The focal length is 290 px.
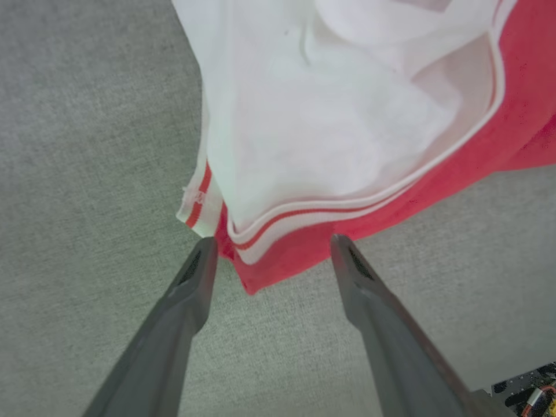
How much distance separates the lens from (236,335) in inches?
5.74

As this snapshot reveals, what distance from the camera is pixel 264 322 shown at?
14.5 centimetres

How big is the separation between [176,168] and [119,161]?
0.081 ft

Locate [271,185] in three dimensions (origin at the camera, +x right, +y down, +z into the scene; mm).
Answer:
(-3, -9, 114)

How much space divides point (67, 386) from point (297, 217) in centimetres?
14.7

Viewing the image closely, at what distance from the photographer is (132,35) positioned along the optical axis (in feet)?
0.378

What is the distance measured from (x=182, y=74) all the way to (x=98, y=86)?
0.036m

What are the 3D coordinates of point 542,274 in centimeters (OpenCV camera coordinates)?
(15.2, 3.8, 15.9)

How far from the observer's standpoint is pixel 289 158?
112 mm

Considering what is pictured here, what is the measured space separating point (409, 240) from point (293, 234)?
62mm

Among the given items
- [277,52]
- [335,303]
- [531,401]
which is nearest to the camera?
[277,52]

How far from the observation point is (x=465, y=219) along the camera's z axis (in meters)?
0.142

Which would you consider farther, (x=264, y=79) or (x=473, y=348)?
(x=473, y=348)

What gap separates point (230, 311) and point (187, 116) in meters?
0.094

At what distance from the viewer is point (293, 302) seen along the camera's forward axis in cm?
14.4

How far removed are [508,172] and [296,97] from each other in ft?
0.362

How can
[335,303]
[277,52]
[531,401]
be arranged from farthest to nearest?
1. [531,401]
2. [335,303]
3. [277,52]

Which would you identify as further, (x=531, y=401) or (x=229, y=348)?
(x=531, y=401)

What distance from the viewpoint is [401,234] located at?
14.0 centimetres

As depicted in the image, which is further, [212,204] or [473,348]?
[473,348]

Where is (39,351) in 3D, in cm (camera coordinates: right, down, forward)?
(-11.8, 7.1, 13.6)

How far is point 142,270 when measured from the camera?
132 millimetres

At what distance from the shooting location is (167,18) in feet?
0.378
